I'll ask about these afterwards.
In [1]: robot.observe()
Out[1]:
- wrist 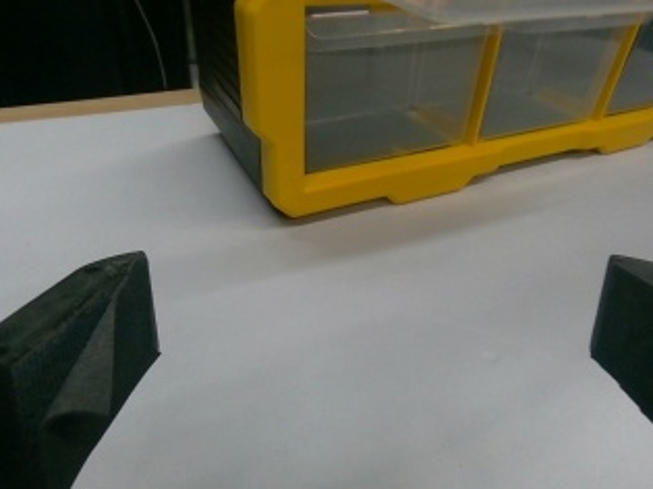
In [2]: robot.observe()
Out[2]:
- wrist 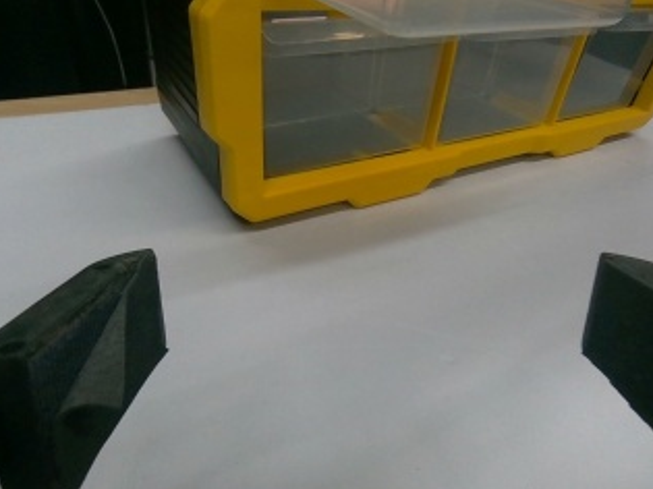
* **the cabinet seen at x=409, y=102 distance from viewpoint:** 26.5 centimetres
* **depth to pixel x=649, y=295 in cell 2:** 7.7 centimetres
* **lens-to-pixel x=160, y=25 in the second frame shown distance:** 25.4 centimetres
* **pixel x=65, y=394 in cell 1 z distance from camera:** 6.3 centimetres
